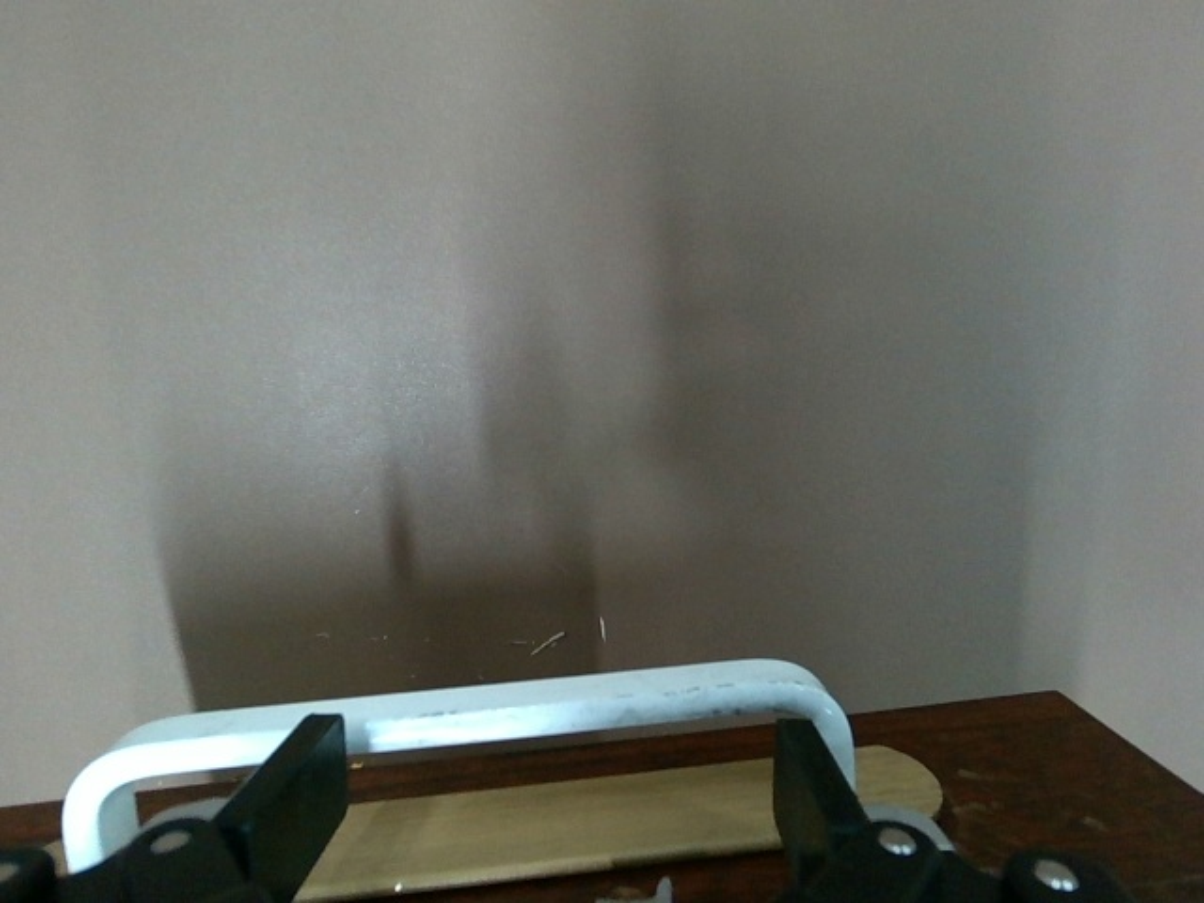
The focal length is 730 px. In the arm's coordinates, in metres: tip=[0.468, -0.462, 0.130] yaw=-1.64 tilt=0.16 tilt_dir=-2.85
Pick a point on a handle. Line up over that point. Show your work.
Handle: at (452, 725)
Where the gripper would land: (562, 531)
Offset right in the image ≈ -0.022 m
Offset up in the image ≈ 0.011 m, after correcting for the viewing angle (in raw pixels, the point is below the landing spot)
Image right, in the arm's axes = (cos(yaw), sin(yaw)) = (cos(-1.64), sin(-1.64)) = (-0.069, -0.998)
Image up, in the arm's axes = (-sin(yaw), cos(yaw)) = (0.998, -0.069)
Move = offset right * image right + offset up * image up = -0.022 * (-0.069, -0.998) + 0.011 * (0.998, -0.069) = (0.012, 0.021) m
New position = tip + move = (0.468, -0.462) + (0.012, 0.021) = (0.480, -0.441) m
Length of the move = sqrt(0.012^2 + 0.021^2) = 0.024 m
Already lined up (within 0.02 m)? 0.024 >= 0.02, so no
